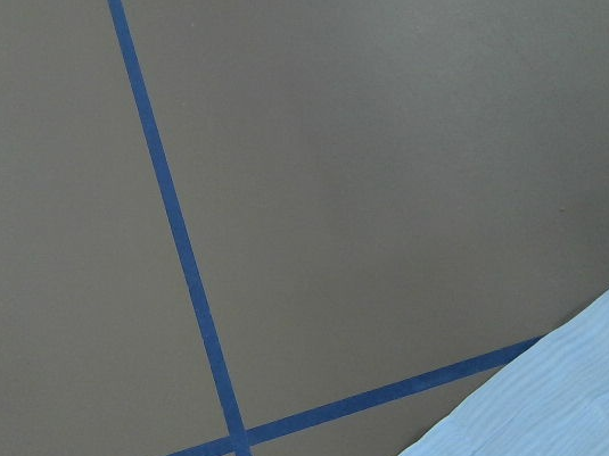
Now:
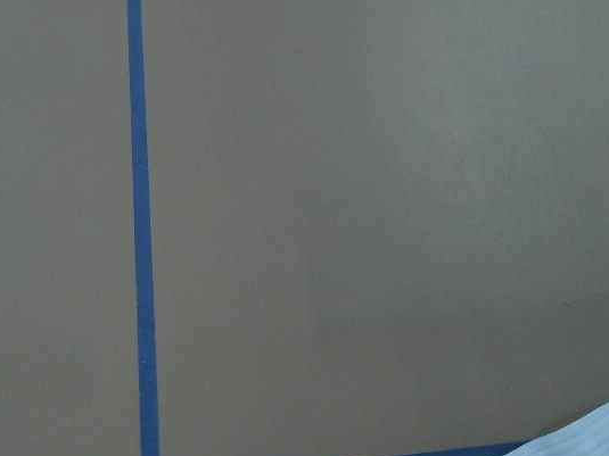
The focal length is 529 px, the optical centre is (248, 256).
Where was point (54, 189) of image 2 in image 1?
[91, 201]
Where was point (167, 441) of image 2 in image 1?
[242, 396]
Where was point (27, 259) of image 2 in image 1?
[86, 268]
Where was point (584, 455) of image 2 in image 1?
[593, 338]
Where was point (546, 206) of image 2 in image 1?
[532, 123]
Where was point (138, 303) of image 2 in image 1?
[190, 286]
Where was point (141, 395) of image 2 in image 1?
[211, 363]
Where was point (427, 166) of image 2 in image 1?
[418, 109]
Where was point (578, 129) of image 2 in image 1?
[552, 42]
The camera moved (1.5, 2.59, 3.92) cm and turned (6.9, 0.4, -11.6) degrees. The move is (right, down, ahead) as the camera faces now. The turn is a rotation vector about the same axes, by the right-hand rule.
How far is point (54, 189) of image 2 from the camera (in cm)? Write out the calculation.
Same point in image 1: (91, 201)
Lens distortion: small
Without the rotation = (91, 201) rotated by (-6.9, -0.4, 11.6) degrees = (96, 234)
Parallax in y = 234 - 189 = 45 px
Pixels from centre = 234 - 256 = -22 px
Depth = (focal length · move down - pixels from centre · move ahead) / parallax = (529 · 2.59 - (-22) · 3.92) / 45 = (1370.11 - (-86.24)) / 45 = 1456.35 / 45 = 32.4 cm
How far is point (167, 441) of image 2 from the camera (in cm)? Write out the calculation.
Same point in image 1: (242, 396)
Lens distortion: small
Without the rotation = (242, 396) rotated by (-6.9, -0.4, 11.6) degrees = (202, 462)
Parallax in x = 202 - 167 = 35 px
Pixels from centre = 202 - 248 = -46 px
Depth = (focal length · move right - pixels from centre · move ahead) / parallax = (529 · 1.5 - (-46) · 3.92) / 35 = (793.5 - (-180.32)) / 35 = 973.82 / 35 = 27.8 cm
